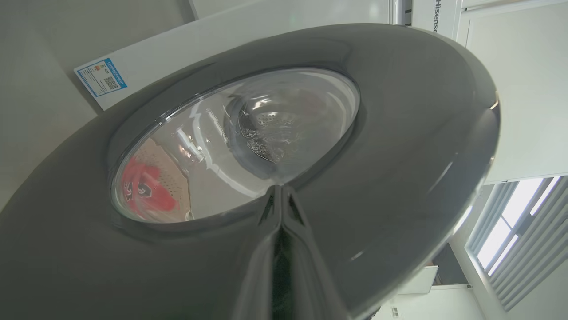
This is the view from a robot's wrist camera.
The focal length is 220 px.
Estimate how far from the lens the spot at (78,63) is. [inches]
16.4 in.
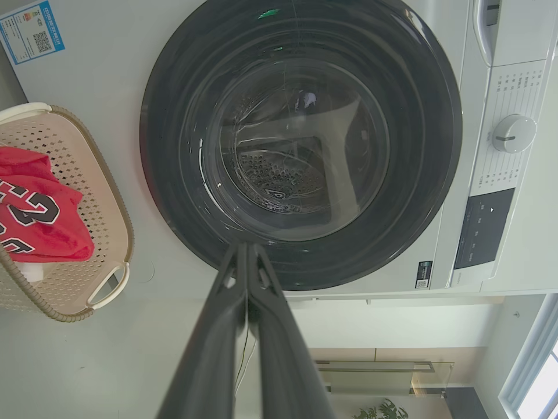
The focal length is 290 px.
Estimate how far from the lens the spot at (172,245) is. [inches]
21.9 in.
